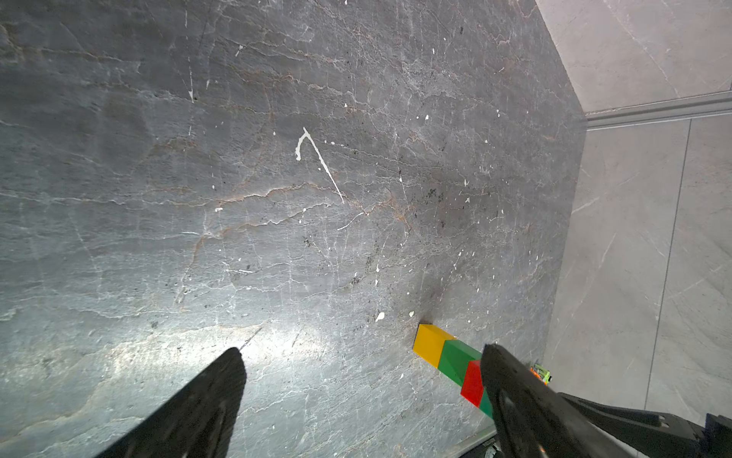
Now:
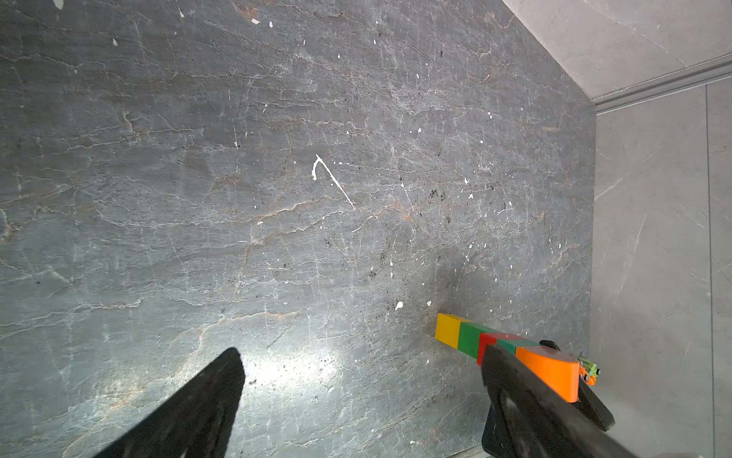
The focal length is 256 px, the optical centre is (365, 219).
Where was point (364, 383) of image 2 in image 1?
[331, 404]
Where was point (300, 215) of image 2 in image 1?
[275, 203]
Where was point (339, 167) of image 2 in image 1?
[330, 148]
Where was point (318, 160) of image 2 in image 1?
[305, 136]
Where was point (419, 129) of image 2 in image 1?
[426, 116]
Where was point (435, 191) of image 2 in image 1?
[433, 191]
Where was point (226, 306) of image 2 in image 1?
[160, 319]
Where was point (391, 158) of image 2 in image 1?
[392, 146]
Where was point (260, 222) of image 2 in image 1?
[218, 209]
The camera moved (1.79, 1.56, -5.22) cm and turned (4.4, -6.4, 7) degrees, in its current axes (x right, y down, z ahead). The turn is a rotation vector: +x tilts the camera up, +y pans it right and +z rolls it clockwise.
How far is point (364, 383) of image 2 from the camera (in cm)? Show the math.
Match in image 1: (331, 404)
Lens distortion: small, but non-square pixels can throw off triangulation
Depth by eye: about 29.1 cm
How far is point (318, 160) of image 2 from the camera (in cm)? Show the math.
Match in image 1: (305, 136)
Lens distortion: small
Corrected for the turn = (305, 136) rotated by (-4.4, 6.4, -7) degrees = (327, 165)
Disparity in x = 327 - 318 = 9 px, too small to triangulate
Depth by eye: about 26.9 cm
